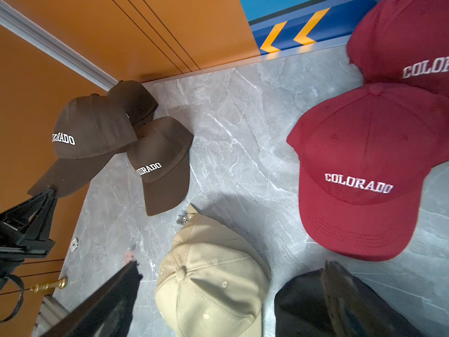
To reach the beige cap seen at (212,290), how far do I go left or right, up or down, forward or back? Report lengths in centimeters. Round it.
Left by 3 cm, down by 18 cm and forward by 10 cm.
side-to-side offset of the brown cap seen at (157,155) from fingertips
Report lengths in centimeters. Round it.
Left by 18 cm.
Tell me whether the jaws would still fall short of the brown cap seen at (157,155) once pushed 20 cm along their axis.
Yes.
